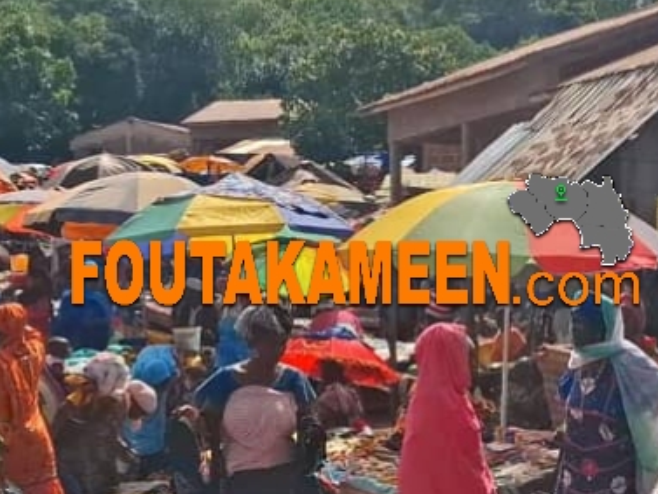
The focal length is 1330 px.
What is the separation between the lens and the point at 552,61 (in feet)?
60.5

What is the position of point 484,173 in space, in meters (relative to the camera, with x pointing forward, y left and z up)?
(16.39, -1.92, 0.90)

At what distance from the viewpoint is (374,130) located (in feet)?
109

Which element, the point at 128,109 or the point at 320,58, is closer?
the point at 320,58

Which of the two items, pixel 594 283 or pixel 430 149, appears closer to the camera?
pixel 594 283

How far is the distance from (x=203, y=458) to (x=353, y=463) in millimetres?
1790

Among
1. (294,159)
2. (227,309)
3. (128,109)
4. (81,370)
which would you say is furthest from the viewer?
(128,109)

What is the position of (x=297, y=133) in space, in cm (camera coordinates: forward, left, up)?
(3362, 77, 284)

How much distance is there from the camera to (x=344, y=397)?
9.15m

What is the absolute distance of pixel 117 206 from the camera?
13.4 metres

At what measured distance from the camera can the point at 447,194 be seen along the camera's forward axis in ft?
26.2

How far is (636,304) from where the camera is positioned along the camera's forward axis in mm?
9448

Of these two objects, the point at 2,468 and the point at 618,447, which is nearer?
the point at 618,447

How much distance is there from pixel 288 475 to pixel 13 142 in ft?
147

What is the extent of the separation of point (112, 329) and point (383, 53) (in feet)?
70.3

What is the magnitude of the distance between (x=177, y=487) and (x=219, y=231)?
526 centimetres

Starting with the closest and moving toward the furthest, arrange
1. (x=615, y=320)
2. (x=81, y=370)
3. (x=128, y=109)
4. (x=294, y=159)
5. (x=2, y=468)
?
(x=615, y=320) → (x=2, y=468) → (x=81, y=370) → (x=294, y=159) → (x=128, y=109)

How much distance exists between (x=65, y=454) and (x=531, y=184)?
415 cm

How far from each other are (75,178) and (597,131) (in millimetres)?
9336

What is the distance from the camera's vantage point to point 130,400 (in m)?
10.4

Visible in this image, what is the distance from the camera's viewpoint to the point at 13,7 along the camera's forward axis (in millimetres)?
78692

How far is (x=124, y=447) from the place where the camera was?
10431 millimetres

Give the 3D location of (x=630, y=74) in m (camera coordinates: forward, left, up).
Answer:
(15.47, -3.54, 2.03)
